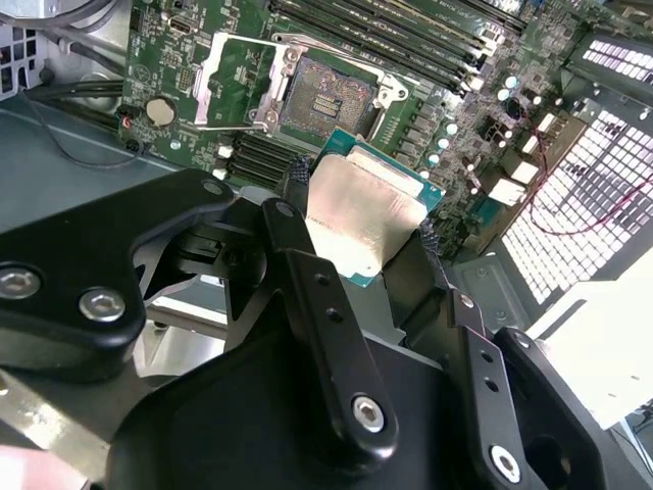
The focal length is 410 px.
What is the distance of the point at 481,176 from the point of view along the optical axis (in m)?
0.327

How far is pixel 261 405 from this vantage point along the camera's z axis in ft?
0.206

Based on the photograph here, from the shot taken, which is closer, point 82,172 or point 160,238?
point 160,238

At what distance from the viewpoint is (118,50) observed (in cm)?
29.3

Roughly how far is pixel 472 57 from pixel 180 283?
25.6 centimetres

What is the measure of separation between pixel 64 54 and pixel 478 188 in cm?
33.3

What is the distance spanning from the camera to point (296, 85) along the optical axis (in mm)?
287

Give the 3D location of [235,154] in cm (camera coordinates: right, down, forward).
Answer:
(-7.0, -6.9, 31.5)

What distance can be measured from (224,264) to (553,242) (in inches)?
9.27

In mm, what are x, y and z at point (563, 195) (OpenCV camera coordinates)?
(159, -32, 268)

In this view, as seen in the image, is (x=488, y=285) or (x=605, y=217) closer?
(x=605, y=217)

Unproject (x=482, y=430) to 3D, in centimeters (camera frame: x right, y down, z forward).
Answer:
(2.7, 3.3, 7.0)

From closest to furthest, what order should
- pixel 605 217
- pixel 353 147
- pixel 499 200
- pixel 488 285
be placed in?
pixel 353 147 < pixel 605 217 < pixel 488 285 < pixel 499 200

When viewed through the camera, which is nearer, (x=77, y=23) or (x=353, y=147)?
(x=353, y=147)

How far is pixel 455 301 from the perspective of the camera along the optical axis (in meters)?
0.113

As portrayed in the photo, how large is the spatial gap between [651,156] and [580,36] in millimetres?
105

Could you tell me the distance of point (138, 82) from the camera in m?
0.292

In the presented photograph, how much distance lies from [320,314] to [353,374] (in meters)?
0.013

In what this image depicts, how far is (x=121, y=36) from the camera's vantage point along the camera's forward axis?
0.940 feet

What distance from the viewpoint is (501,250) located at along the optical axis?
0.314 metres

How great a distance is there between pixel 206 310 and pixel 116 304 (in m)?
0.156

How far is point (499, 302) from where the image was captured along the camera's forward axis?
0.275 meters

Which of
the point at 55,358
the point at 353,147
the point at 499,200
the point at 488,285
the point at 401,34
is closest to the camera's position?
the point at 55,358
